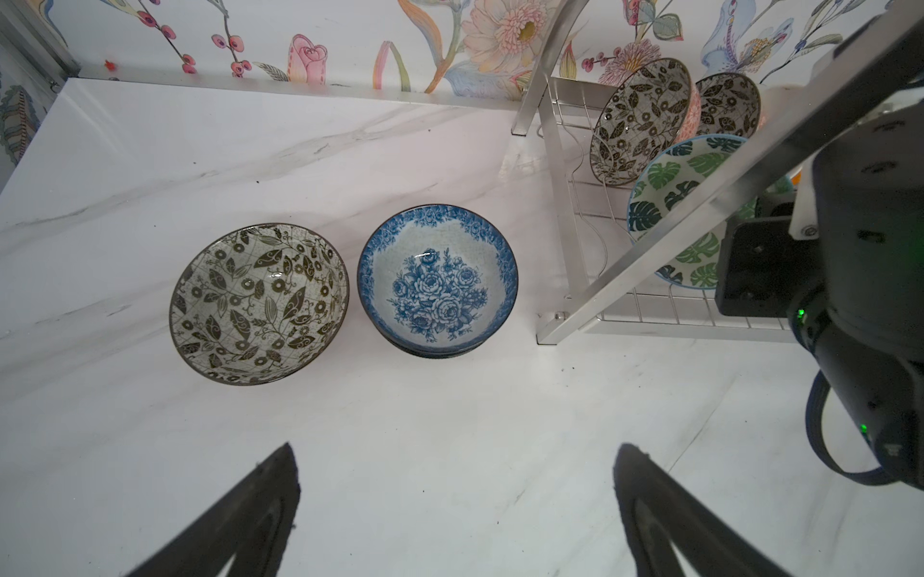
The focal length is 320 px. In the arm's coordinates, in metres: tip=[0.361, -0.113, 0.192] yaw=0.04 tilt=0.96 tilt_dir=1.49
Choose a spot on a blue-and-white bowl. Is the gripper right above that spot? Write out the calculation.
Blue-and-white bowl: pixel (437, 279)
Where the gripper would land: (420, 462)
Offset right in the picture: about 0.006 m
Offset up in the picture: about 0.134 m
Picture right, in the arm's axes = (cos(yaw), sin(yaw)) = (cos(0.04), sin(0.04)) = (0.999, 0.040)
Picture up, in the arm's axes = (-sin(yaw), cos(yaw)) = (-0.040, 0.999)
Move = offset right * picture right + offset up * picture up = 0.006 * (0.999, 0.040) + 0.134 * (-0.040, 0.999) = (0.001, 0.134) m
Goal = tip + move = (0.361, -0.113) + (0.001, 0.134) = (0.362, 0.021) m
Distance to move = sqrt(0.001^2 + 0.134^2) = 0.134 m
Lined up (within 0.02 m)? 0.134 >= 0.02, so no
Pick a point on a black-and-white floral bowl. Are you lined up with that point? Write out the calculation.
Black-and-white floral bowl: pixel (259, 302)
Where the gripper would land: (420, 462)
Offset right in the picture: about -0.140 m
Offset up in the picture: about 0.110 m
Picture right, in the arm's axes = (cos(yaw), sin(yaw)) = (cos(0.04), sin(0.04)) = (0.999, 0.040)
Picture up, in the arm's axes = (-sin(yaw), cos(yaw)) = (-0.040, 0.999)
Move = offset right * picture right + offset up * picture up = -0.140 * (0.999, 0.040) + 0.110 * (-0.040, 0.999) = (-0.144, 0.104) m
Goal = tip + move = (0.361, -0.113) + (-0.144, 0.104) = (0.217, -0.009) m
Distance to move = sqrt((-0.144)^2 + 0.104^2) = 0.178 m
Lined up (within 0.02 m)? 0.178 >= 0.02, so no
